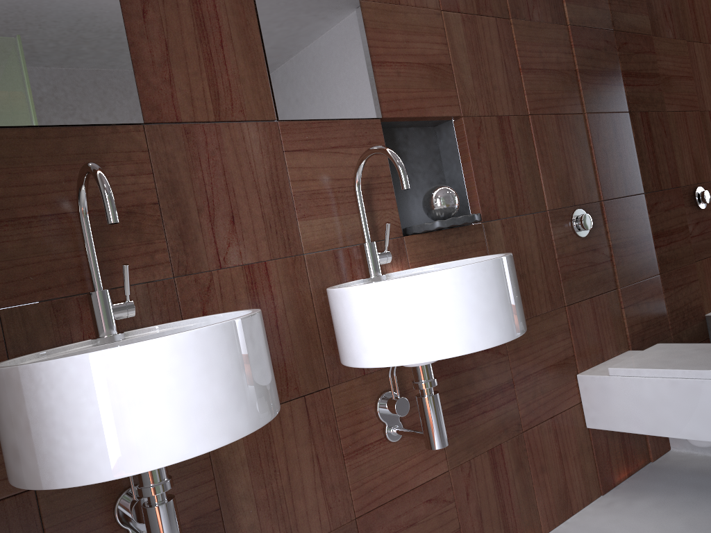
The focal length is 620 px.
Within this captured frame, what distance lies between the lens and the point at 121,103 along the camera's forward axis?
1224 mm

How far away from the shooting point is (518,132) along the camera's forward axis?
6.44 ft

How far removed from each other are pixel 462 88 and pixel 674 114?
3.05ft

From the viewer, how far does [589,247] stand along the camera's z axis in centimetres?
212

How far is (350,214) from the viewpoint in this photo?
5.04 ft

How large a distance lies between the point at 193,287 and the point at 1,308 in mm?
347

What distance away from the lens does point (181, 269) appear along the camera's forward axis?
4.15 ft

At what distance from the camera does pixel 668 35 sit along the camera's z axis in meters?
2.21

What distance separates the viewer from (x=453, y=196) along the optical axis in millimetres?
1672

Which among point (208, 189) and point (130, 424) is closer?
point (130, 424)

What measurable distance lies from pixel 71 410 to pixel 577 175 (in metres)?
1.82

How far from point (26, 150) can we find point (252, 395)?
64 centimetres

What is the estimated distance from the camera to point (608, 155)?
2240mm

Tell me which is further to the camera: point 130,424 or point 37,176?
point 37,176

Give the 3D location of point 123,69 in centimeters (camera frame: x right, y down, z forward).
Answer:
(-46, -39, 123)

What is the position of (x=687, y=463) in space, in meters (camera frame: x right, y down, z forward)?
(1.15, 0.69, 2.14)

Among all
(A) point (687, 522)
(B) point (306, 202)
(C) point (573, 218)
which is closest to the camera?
(B) point (306, 202)

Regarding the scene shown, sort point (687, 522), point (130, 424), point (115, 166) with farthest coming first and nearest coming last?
point (687, 522) > point (115, 166) > point (130, 424)

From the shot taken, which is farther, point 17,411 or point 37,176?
point 37,176

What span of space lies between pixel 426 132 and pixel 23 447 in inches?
55.7

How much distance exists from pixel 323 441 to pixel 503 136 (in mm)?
1087

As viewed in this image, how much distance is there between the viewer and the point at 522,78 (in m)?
2.00

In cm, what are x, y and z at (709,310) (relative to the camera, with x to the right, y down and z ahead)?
(129, 16, 225)
